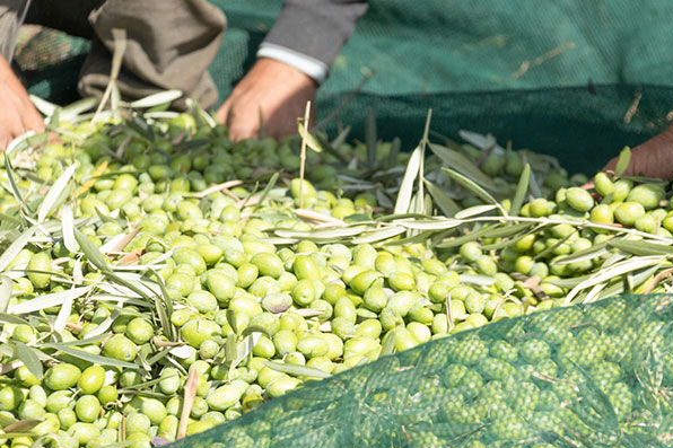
How far away does the sleeve cuff sit from the point where this was shot? Round it.
=> 1.4 metres.
